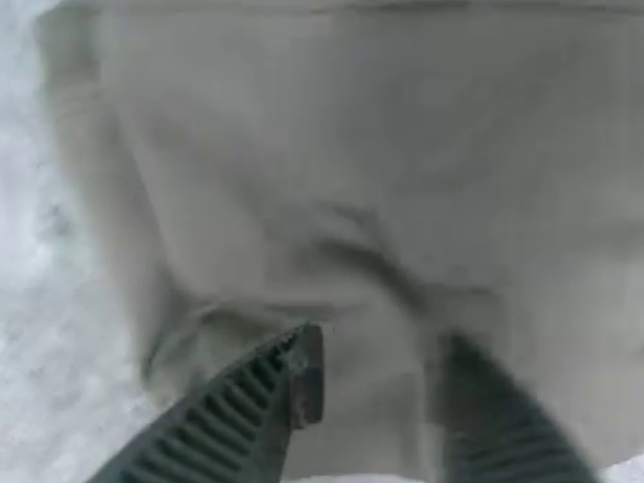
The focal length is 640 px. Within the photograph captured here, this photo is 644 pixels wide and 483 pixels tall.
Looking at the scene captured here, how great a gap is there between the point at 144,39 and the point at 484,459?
0.499 feet

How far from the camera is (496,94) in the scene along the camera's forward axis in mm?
190

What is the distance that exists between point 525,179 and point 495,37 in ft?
0.14

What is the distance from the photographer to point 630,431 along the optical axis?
8.69 inches

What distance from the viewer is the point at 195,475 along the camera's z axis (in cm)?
9.2

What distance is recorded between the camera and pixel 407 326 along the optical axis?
0.694 ft

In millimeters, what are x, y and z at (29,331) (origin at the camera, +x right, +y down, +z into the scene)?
(-94, 29, 216)

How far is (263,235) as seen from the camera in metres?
0.20

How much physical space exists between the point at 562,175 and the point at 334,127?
0.07 meters

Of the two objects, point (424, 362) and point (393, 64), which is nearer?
point (393, 64)

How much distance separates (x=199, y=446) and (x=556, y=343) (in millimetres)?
150

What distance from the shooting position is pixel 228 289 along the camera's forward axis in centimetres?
21.0

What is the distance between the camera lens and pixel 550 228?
20.0 cm

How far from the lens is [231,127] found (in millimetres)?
195

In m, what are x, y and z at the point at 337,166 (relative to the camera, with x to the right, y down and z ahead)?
(0.005, -0.023, 0.197)

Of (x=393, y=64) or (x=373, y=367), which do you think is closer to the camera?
(x=393, y=64)

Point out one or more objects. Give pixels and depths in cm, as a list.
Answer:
- dark shirt (384, 142): 19.5 cm

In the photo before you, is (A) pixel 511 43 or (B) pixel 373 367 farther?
(B) pixel 373 367
